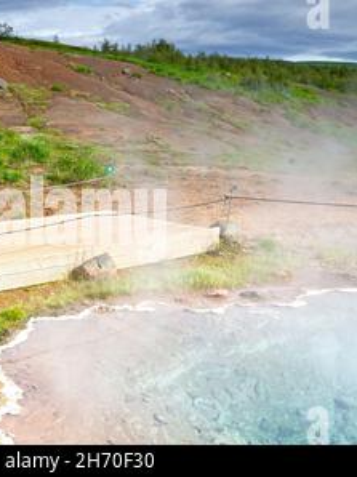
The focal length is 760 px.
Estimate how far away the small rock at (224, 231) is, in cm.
932.0
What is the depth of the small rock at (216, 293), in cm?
757.0
